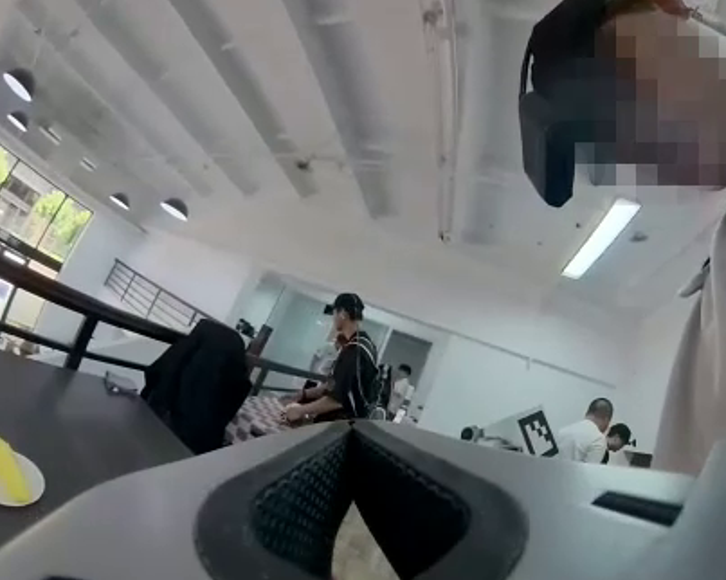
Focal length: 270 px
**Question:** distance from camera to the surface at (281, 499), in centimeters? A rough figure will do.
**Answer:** Depth: 6cm.

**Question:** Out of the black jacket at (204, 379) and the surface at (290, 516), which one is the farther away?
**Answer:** Farther: the black jacket at (204, 379)

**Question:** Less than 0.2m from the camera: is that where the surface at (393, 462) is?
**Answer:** yes

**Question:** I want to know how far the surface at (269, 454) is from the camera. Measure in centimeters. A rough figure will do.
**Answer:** Maybe 8cm.

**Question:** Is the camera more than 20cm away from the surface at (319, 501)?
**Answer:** no

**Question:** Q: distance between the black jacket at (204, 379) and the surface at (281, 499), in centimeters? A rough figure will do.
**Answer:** Roughly 116cm.

